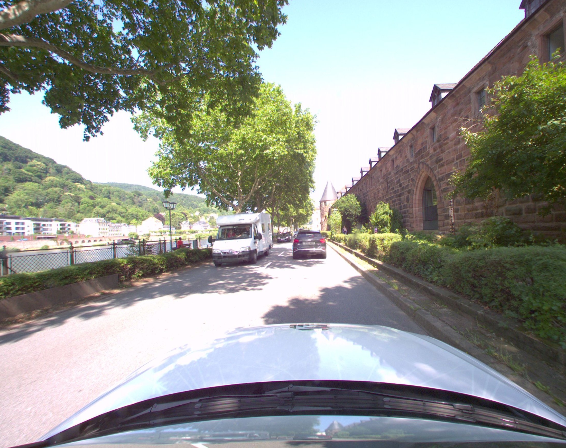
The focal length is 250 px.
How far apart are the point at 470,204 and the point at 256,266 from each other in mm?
11952

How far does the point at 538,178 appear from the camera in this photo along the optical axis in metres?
5.09

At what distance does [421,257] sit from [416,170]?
1658cm

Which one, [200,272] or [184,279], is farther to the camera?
[200,272]

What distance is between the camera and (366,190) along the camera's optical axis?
3526 cm

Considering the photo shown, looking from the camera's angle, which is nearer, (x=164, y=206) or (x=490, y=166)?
(x=490, y=166)

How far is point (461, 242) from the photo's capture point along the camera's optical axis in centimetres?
1203

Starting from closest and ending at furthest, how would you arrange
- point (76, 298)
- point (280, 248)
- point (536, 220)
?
point (76, 298) < point (536, 220) < point (280, 248)

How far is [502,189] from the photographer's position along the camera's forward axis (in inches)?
222

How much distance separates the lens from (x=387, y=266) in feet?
23.0

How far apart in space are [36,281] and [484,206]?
54.5 feet

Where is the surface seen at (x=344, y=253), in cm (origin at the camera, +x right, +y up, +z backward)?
(342, -160, -1350)

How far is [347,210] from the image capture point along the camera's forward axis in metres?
36.1

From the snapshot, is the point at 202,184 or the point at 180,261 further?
the point at 202,184

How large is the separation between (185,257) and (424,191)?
58.6 feet

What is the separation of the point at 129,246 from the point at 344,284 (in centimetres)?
1574

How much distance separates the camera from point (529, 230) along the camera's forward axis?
775 cm

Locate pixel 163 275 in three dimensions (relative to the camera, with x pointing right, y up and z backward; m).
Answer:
(-4.63, -2.01, -10.22)

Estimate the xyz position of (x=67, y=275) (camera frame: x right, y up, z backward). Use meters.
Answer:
(-5.31, -1.27, -6.72)

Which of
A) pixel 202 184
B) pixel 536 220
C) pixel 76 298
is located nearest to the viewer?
pixel 76 298

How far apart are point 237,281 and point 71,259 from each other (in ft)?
27.2

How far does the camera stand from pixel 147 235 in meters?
17.9

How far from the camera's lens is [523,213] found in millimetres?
9488
